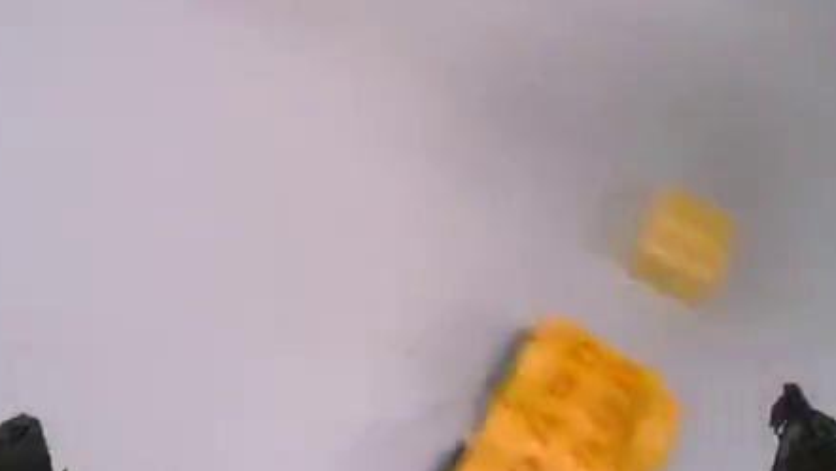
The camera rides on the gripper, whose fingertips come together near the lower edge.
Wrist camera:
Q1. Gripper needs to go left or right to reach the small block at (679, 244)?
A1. Hmm, right.

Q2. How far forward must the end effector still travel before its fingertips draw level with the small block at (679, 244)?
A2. The small block at (679, 244) is 190 millimetres ahead.

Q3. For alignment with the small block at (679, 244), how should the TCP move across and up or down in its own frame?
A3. It's 109 millimetres to the right and 82 millimetres down in the gripper's frame.

